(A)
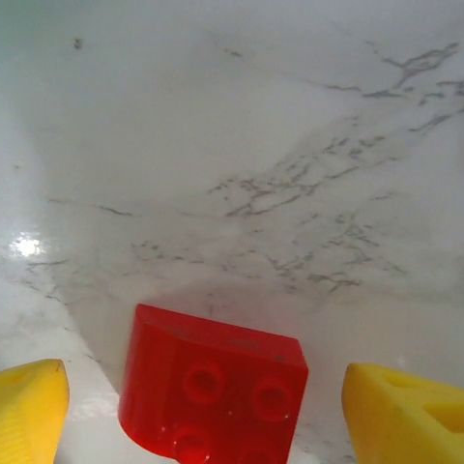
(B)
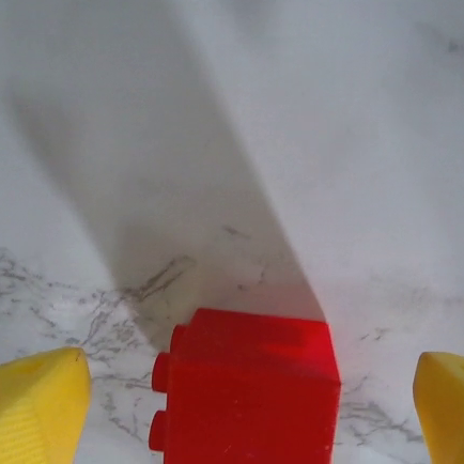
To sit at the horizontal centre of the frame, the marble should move left.
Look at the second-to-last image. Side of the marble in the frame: left.
